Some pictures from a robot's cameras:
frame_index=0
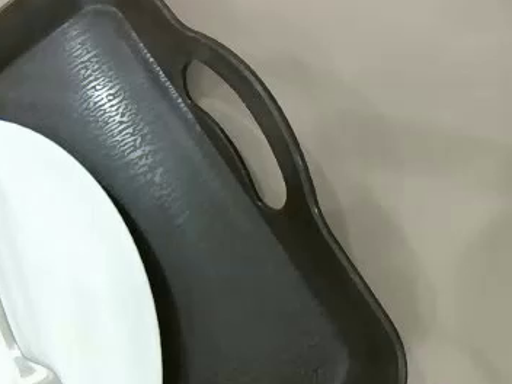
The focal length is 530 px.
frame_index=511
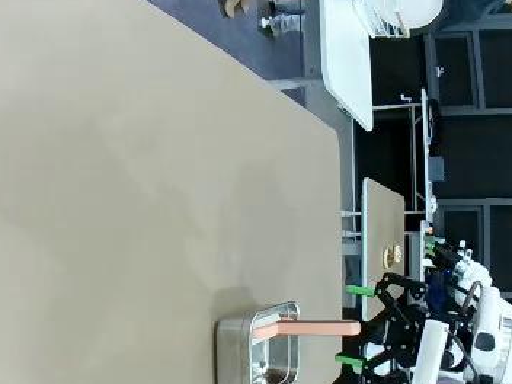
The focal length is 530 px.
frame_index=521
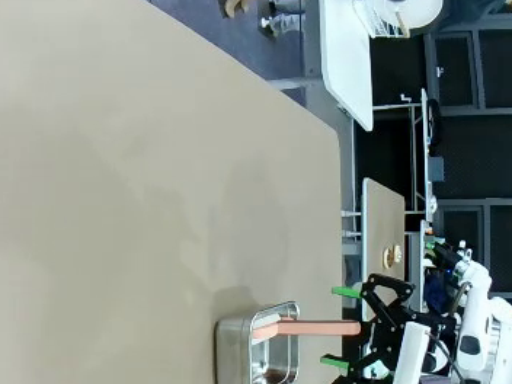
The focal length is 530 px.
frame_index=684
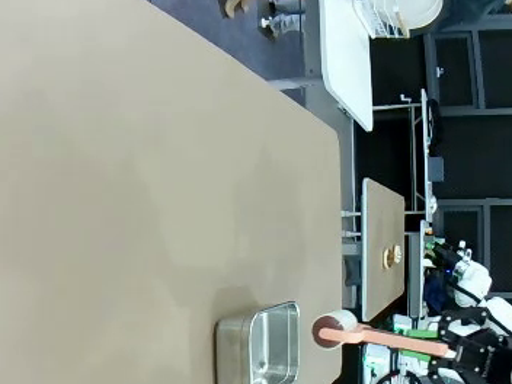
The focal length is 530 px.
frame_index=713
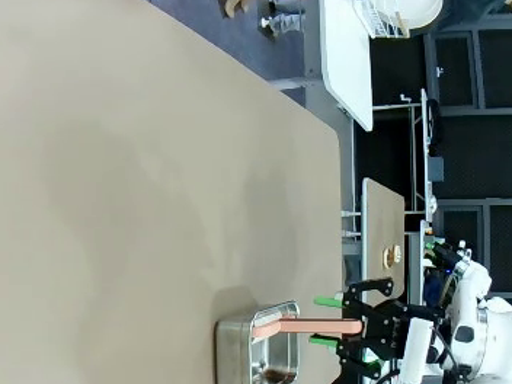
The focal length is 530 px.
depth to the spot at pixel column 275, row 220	857 millimetres
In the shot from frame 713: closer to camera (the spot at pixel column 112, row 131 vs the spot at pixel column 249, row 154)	The spot at pixel column 112, row 131
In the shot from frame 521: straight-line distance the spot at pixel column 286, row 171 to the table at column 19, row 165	596 millimetres
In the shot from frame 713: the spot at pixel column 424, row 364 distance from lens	556 millimetres
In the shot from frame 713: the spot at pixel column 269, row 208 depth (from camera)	832 millimetres
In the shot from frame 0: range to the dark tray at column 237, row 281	240 millimetres
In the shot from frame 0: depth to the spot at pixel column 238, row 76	229 millimetres
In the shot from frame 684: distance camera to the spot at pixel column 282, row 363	768 millimetres
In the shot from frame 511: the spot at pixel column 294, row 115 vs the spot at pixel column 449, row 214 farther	The spot at pixel column 449, row 214
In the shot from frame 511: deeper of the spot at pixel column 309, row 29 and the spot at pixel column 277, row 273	The spot at pixel column 309, row 29
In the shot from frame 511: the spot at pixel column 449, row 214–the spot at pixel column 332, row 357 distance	3716 millimetres
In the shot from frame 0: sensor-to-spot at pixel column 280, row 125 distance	221 millimetres
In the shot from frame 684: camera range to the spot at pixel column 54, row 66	414 millimetres
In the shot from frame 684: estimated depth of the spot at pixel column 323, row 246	1095 millimetres
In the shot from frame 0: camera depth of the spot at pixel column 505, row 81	246 millimetres
